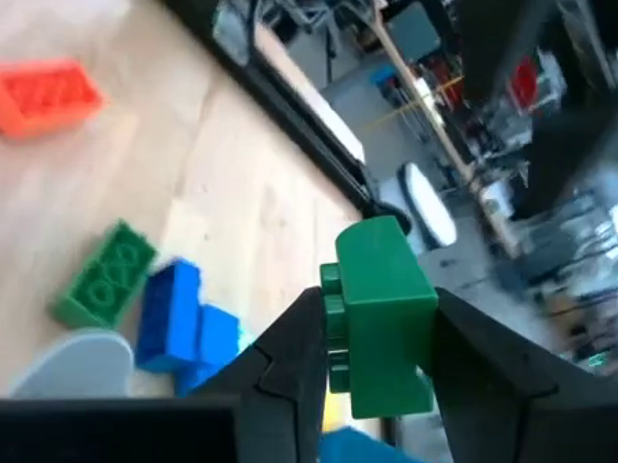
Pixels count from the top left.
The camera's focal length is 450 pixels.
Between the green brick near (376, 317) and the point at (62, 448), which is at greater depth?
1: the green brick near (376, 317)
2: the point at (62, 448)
1
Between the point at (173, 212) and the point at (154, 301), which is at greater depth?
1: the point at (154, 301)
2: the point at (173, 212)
2
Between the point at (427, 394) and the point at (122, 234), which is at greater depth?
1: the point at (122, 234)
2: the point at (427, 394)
1
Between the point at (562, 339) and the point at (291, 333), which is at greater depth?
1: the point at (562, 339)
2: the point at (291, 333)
1
